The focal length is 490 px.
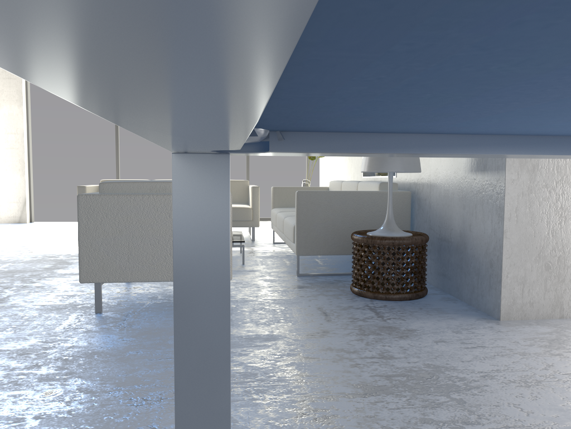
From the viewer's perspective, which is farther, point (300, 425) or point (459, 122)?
point (300, 425)

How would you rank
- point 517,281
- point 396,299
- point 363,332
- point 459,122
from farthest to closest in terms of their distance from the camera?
point 396,299, point 517,281, point 363,332, point 459,122

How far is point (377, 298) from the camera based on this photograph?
9.04 ft

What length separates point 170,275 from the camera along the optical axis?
2.47 meters

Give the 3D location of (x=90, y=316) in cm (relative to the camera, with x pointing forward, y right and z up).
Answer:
(241, -95, -50)

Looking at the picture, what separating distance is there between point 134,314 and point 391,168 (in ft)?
5.10

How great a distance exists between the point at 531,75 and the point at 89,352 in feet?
6.24

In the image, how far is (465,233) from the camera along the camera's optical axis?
2.71 m

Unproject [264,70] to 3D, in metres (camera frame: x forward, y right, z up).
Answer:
(0.21, -0.01, 0.06)

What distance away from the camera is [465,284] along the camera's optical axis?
2.71 metres

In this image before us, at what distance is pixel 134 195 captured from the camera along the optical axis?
2.42 meters

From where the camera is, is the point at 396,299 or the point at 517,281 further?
the point at 396,299

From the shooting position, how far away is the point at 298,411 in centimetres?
143

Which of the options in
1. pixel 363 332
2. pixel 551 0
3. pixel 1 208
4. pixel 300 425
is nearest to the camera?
pixel 551 0

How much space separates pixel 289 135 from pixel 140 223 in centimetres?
174

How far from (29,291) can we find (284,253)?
2146mm

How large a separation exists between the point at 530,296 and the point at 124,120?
242 cm

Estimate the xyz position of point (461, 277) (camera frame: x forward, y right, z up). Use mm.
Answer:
(2753, 979, -349)

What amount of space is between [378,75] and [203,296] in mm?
609

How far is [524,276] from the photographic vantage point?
7.76 ft

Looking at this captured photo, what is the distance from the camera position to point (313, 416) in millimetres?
1405

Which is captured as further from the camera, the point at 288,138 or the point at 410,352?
the point at 410,352

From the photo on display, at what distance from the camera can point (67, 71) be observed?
0.22 meters
